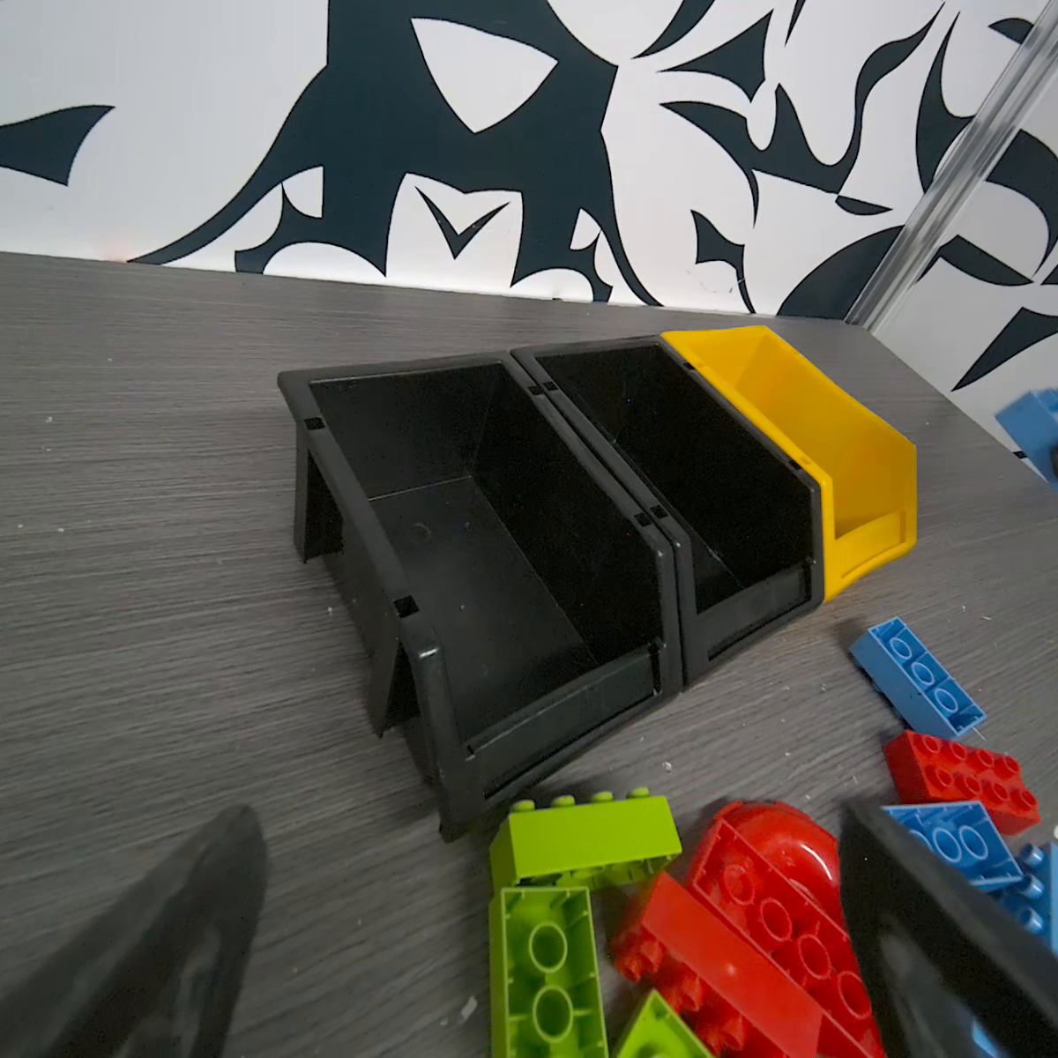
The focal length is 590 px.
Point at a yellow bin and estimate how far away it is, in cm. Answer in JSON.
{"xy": [849, 450], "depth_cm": 42.4}
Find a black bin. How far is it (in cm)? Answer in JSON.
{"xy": [502, 567], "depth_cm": 32.3}
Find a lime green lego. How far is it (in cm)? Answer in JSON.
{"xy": [602, 843], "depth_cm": 21.1}
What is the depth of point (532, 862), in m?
0.200
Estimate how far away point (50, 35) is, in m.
0.358
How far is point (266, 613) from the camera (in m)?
0.267
